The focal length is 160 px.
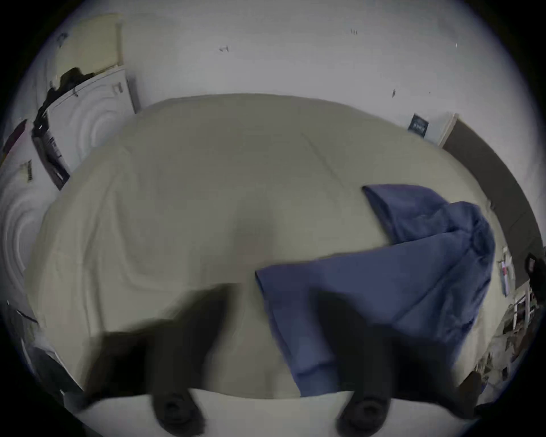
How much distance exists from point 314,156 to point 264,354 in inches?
11.99

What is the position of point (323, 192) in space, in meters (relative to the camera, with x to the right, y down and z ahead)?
(0.072, -0.039, 0.226)

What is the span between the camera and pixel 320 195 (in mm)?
222

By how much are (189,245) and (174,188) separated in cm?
10.0

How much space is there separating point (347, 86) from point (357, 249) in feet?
3.09

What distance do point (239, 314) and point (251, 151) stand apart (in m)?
0.25

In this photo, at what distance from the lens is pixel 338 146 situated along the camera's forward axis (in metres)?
0.32

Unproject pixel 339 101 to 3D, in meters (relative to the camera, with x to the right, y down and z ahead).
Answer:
(0.380, -0.673, 0.711)

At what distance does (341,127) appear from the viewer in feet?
1.32

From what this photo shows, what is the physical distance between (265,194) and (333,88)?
0.88 metres

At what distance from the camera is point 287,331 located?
119 mm

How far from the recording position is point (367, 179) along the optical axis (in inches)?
10.32

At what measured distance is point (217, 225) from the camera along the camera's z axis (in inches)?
7.06

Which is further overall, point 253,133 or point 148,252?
point 253,133

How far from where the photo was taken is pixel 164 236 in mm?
162

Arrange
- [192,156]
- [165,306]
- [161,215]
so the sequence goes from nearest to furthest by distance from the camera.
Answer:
[165,306] → [161,215] → [192,156]

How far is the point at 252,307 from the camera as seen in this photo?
13.5 cm

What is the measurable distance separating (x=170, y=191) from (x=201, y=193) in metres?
0.05

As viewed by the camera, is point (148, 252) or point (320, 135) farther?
point (320, 135)

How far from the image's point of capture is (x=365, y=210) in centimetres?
21.6

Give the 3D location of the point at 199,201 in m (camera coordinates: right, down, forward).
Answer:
(-0.096, -0.023, 0.196)

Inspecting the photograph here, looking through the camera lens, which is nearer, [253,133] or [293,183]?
[293,183]

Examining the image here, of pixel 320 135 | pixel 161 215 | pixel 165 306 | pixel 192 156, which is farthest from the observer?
pixel 320 135
